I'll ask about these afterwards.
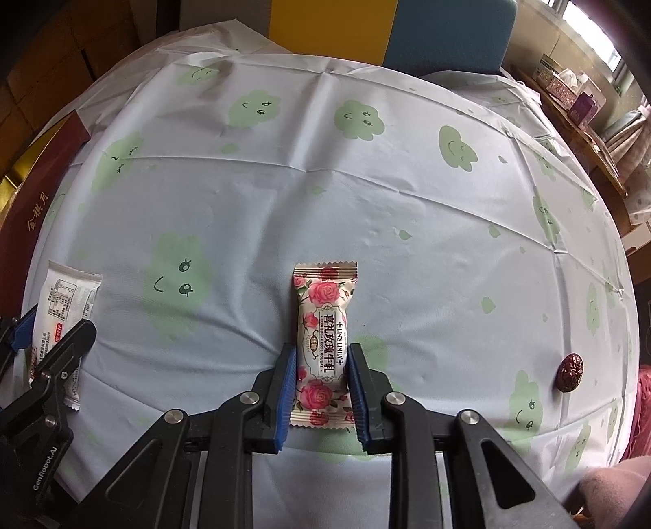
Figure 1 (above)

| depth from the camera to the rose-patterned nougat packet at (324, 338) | 11.3 cm |
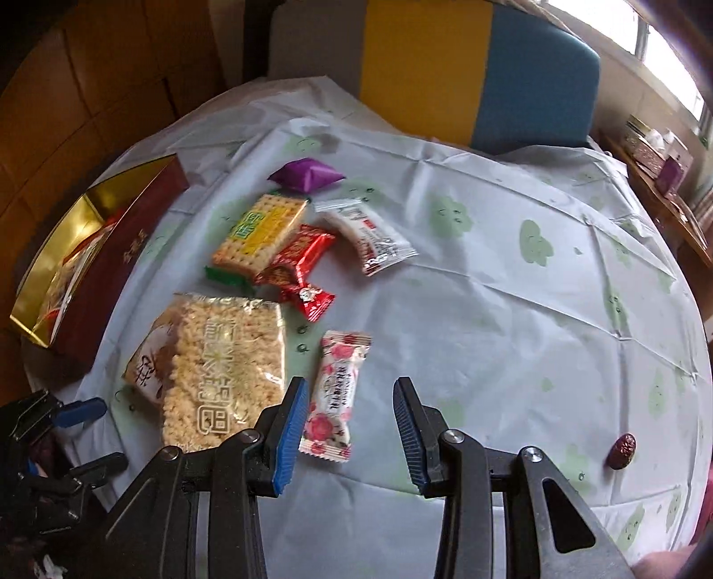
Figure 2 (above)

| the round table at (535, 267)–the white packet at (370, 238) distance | 16.5 cm |
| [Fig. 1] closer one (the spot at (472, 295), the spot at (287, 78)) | The spot at (472, 295) |
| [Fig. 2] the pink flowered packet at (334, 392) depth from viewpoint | 15.6 cm |
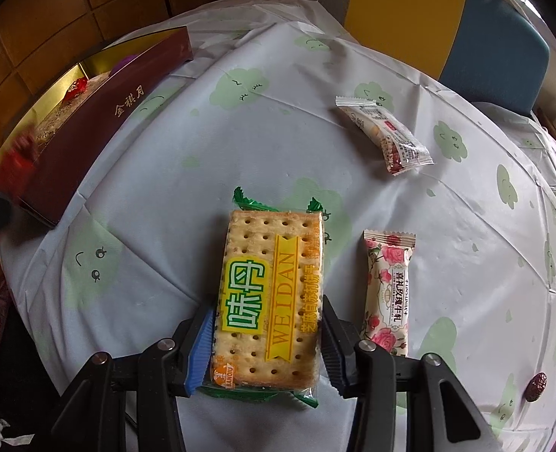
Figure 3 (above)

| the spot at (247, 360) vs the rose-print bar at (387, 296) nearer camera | The spot at (247, 360) |
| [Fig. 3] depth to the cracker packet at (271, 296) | 10.1 cm |
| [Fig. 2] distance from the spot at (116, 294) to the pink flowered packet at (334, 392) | 24.1 cm |
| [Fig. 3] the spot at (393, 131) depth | 16.4 cm |
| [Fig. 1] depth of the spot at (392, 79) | 22.1 cm |
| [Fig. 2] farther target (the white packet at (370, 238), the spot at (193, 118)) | The spot at (193, 118) |
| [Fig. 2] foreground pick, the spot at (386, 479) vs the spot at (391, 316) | The spot at (386, 479) |
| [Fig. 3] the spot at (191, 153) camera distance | 15.9 cm |
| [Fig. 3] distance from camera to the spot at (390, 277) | 11.5 cm |
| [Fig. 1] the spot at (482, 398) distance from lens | 11.7 cm |
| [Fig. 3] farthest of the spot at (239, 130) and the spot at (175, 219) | The spot at (239, 130) |
